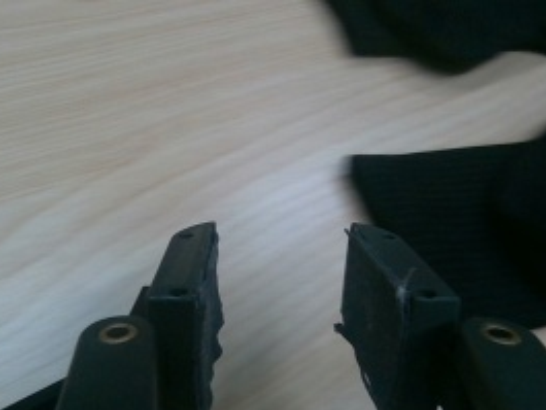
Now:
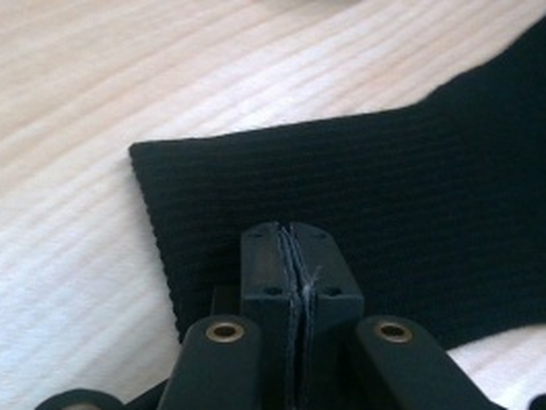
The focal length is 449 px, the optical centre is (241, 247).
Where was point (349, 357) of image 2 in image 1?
on the gripper
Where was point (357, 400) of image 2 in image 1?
on the gripper
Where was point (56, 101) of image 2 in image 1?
[246, 140]
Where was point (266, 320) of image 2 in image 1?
on the gripper
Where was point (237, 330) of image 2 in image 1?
on the gripper
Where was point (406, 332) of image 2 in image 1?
on the gripper
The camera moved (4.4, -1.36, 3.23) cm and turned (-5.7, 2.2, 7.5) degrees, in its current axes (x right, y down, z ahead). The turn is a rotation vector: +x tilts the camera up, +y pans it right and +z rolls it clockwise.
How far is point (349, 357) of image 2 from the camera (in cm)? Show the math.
In image 1: it moves with the camera, so can't triangulate
Estimated depth ≈ 7.3 cm
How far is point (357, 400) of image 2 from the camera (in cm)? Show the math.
In image 1: it moves with the camera, so can't triangulate
Estimated depth ≈ 7.1 cm
